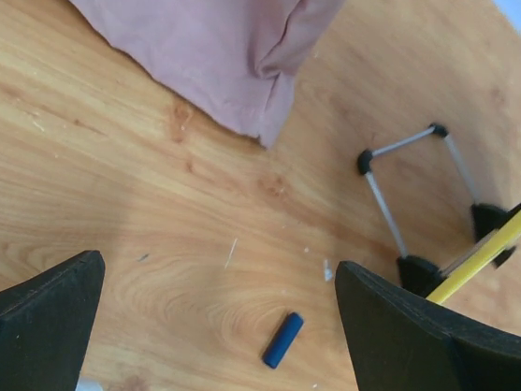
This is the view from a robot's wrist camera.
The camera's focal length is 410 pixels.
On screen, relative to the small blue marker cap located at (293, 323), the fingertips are higher.
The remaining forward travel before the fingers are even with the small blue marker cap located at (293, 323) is 4.7 cm.
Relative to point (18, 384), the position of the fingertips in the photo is higher.
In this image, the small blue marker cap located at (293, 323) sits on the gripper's right.
